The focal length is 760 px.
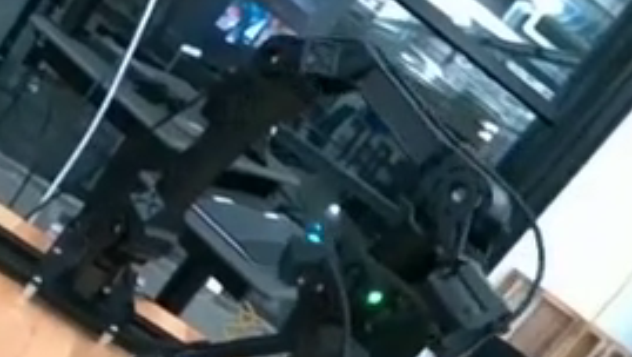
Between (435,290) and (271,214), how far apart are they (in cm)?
108.0

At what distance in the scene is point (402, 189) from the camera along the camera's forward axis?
28.71 inches

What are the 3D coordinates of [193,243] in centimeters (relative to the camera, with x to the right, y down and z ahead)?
(-22.3, 11.7, 135.7)

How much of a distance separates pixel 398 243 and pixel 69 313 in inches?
16.85

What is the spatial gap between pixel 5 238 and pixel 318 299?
443 mm

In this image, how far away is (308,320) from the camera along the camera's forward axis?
0.717 m

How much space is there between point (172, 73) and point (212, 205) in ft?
0.883

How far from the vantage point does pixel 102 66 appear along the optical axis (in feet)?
5.164

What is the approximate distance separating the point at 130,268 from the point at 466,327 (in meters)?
0.447

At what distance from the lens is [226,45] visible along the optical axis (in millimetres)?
1535

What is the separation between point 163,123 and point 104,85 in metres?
0.168

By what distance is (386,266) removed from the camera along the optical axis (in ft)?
2.313

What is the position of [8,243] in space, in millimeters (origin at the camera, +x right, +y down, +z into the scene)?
(-388, 80, 920)

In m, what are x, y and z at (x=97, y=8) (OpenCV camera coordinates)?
(-0.474, -0.366, 1.645)

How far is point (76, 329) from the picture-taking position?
0.870m

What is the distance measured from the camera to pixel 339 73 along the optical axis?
779 mm

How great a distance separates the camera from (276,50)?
2.646 feet

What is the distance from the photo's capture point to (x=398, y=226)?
70.8 centimetres
